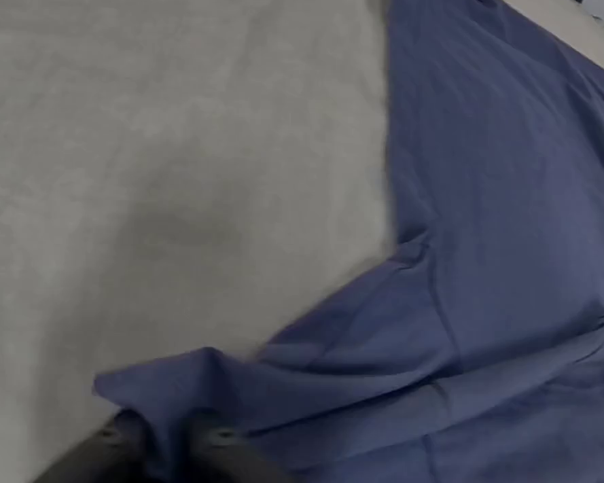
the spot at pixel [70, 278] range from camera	11.3 centimeters
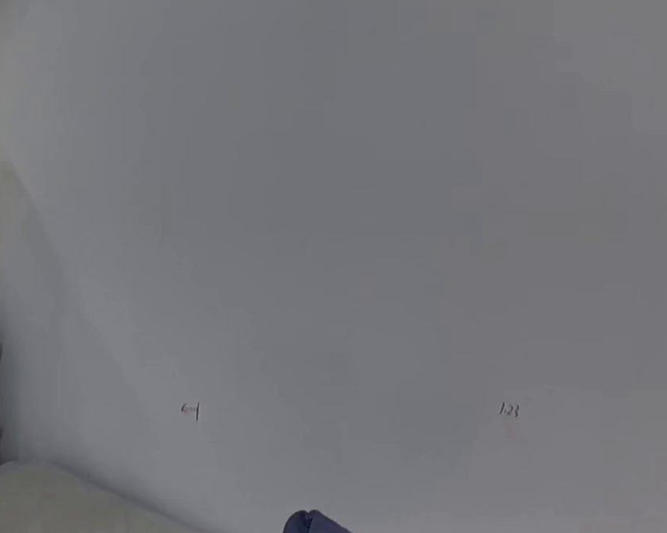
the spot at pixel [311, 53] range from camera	90.1 centimeters
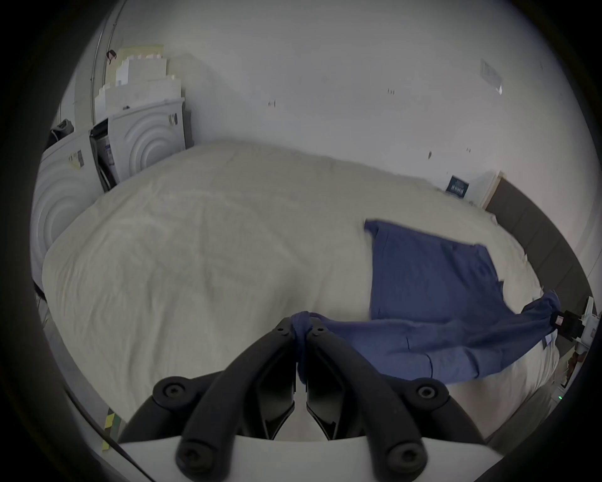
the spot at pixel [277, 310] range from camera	24.2 centimeters
